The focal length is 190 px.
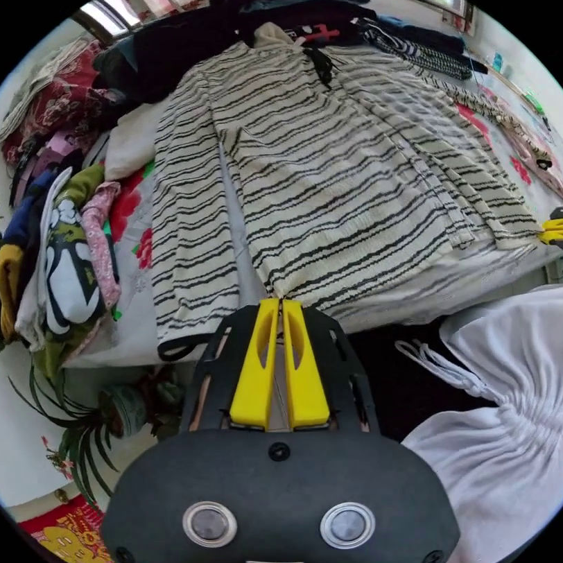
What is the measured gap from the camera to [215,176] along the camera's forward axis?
312 millimetres

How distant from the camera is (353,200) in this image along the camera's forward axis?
25.5 centimetres

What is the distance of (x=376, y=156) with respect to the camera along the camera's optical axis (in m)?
0.265

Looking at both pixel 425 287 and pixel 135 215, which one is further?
pixel 135 215

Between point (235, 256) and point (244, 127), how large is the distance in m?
0.253

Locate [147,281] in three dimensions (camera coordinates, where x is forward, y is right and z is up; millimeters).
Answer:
(298, -237, 4)

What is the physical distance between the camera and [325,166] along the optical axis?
0.903 feet

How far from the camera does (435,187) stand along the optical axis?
0.233m

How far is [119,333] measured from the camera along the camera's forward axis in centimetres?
29.9

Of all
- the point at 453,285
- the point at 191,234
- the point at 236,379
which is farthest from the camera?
the point at 191,234

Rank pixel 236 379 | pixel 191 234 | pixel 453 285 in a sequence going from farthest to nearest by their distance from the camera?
pixel 191 234, pixel 453 285, pixel 236 379

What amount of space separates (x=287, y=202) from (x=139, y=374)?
145.3cm

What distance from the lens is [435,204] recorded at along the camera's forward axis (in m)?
0.228

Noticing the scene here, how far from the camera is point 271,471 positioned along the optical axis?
0.120ft

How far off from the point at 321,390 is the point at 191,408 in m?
0.050

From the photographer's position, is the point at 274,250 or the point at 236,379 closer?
the point at 236,379

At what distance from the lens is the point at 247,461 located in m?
0.039

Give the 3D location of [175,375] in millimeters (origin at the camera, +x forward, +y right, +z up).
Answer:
(1209, -797, -678)

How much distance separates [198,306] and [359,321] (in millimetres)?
220

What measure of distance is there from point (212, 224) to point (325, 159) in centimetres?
20.8

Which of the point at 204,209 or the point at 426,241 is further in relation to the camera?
the point at 204,209

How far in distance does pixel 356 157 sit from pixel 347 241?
6.25 inches

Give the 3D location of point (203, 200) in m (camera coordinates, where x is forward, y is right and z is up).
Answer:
(0.308, -0.134, 0.142)
